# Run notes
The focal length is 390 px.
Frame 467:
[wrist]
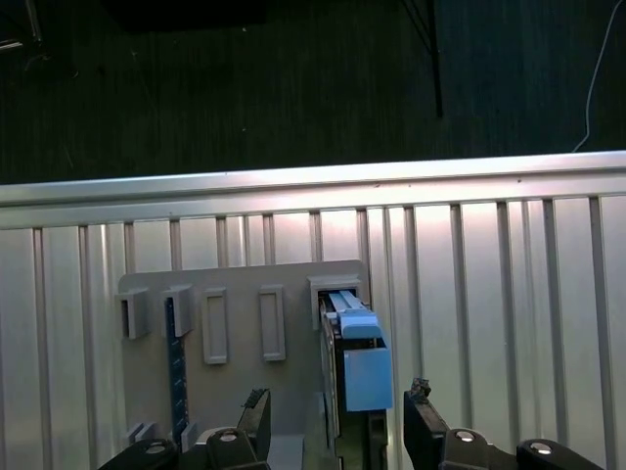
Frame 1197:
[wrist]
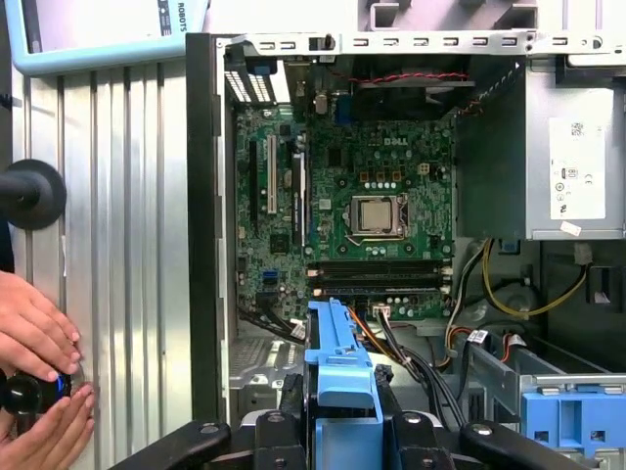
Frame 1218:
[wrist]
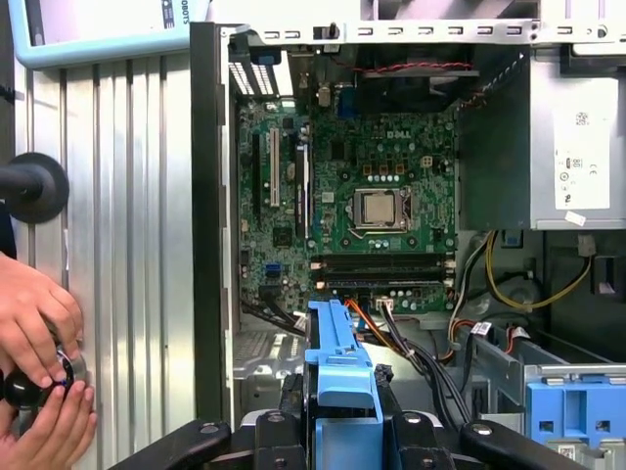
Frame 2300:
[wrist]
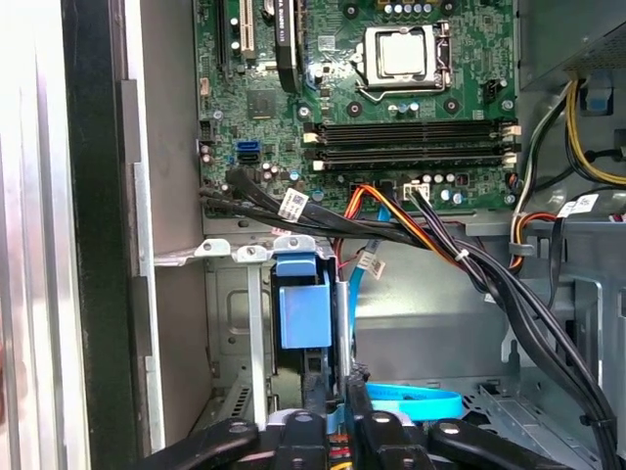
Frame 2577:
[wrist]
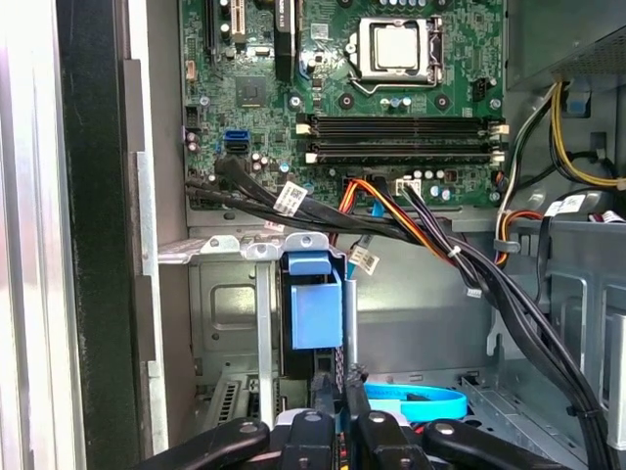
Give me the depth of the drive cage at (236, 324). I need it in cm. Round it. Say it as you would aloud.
thirty-one centimetres
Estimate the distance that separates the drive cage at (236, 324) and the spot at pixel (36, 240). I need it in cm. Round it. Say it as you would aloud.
twenty centimetres
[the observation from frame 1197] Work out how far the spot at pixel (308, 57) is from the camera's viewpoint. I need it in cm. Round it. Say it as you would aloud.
thirty centimetres
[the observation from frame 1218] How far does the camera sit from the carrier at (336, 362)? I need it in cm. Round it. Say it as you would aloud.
fourteen centimetres
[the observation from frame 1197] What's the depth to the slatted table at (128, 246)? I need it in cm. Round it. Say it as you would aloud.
forty-six centimetres
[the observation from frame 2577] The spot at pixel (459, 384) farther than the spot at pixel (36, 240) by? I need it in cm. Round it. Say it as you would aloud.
twenty centimetres
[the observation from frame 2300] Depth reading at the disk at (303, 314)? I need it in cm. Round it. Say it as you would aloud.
sixteen centimetres
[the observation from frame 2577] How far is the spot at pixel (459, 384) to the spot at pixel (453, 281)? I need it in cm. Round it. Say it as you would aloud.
nine centimetres
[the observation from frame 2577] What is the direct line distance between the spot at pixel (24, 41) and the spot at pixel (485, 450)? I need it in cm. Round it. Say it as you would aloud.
eighteen centimetres
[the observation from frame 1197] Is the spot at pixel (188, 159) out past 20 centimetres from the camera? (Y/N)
Y
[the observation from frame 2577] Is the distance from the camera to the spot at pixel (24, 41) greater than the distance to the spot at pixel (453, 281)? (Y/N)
N
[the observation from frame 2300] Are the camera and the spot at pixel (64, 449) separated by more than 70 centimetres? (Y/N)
N
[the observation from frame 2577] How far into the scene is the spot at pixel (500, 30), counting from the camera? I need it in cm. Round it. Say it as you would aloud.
thirty centimetres
